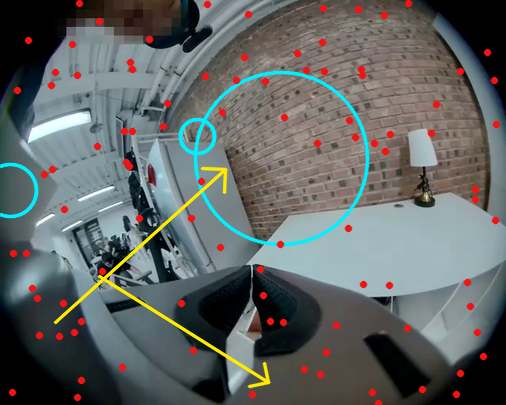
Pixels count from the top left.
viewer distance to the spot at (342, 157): 59.6 centimeters
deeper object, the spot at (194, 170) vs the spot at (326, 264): the spot at (194, 170)
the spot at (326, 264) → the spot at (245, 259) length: 76.1 centimeters
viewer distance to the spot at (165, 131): 159.7 centimeters
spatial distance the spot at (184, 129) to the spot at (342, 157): 158.1 centimeters
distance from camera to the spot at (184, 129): 116.0 centimeters
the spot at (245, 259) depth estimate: 98.6 centimeters
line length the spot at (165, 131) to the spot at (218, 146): 158.1 centimeters
